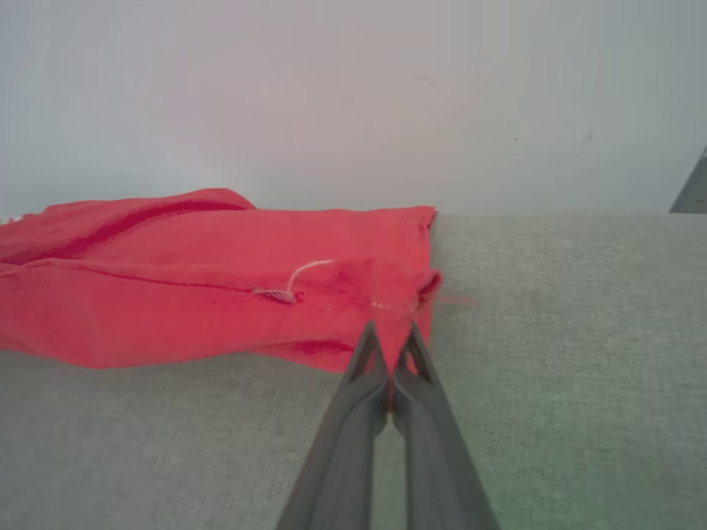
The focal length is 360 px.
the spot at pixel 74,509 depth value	0.174 meters
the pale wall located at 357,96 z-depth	0.363 meters
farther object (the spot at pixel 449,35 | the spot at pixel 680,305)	the spot at pixel 449,35
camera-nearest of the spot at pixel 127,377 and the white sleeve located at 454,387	not in this picture
